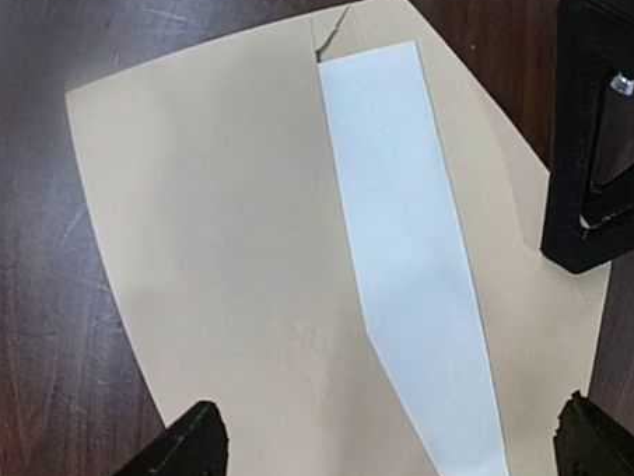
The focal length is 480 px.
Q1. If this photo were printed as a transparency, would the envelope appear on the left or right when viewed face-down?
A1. right

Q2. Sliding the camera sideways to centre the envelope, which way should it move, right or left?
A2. left

